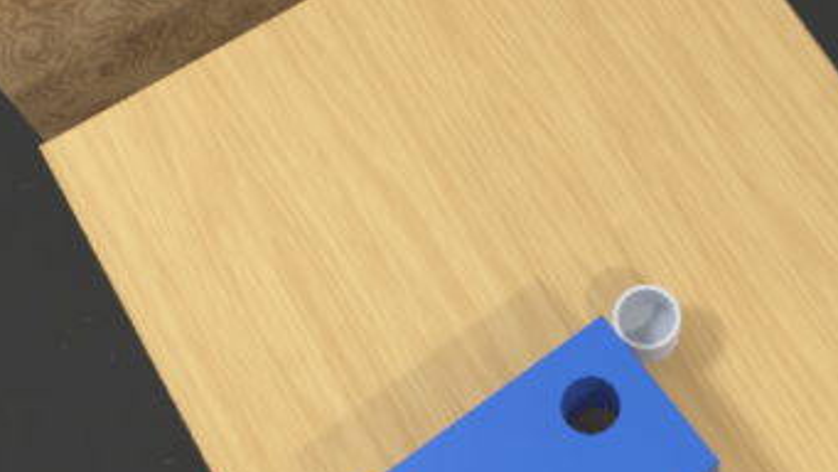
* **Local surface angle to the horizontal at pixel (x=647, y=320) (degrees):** 1
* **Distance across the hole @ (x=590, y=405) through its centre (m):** 0.039
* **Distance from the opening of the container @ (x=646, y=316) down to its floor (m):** 0.030
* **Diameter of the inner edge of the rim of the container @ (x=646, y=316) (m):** 0.039
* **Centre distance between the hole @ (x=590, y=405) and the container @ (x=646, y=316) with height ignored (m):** 0.080
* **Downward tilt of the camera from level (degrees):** 68
